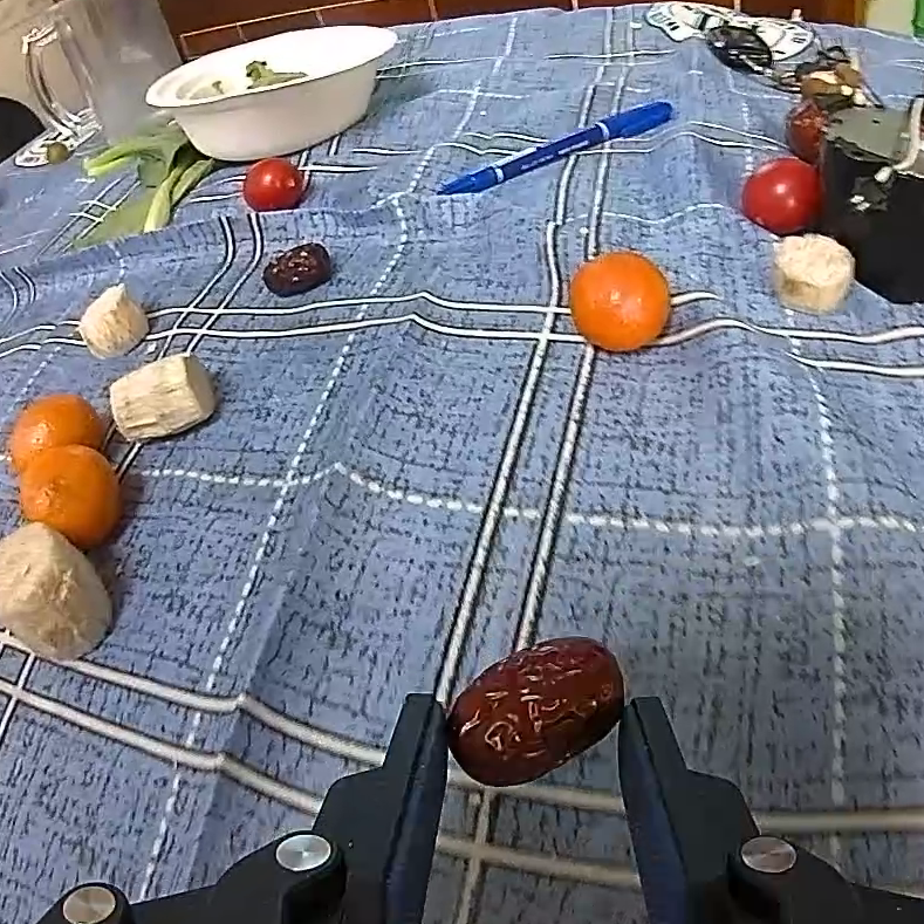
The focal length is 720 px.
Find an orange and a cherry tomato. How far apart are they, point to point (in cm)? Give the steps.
Orange: pixel (617, 293), depth ≈ 20.3 cm
Cherry tomato: pixel (786, 187), depth ≈ 23.2 cm
Offset across the image ≈ 8.9 cm
Depth offset = 23.2 - 20.3 = 2.9 cm
Straight-line distance = √(offset across the image² + depth offset²) = √(8.9² + 2.9²) = 9.4 cm
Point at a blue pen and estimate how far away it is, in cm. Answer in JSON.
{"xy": [637, 118], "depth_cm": 31.6}
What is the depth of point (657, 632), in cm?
15.9
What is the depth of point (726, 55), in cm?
36.4
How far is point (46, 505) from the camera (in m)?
0.182
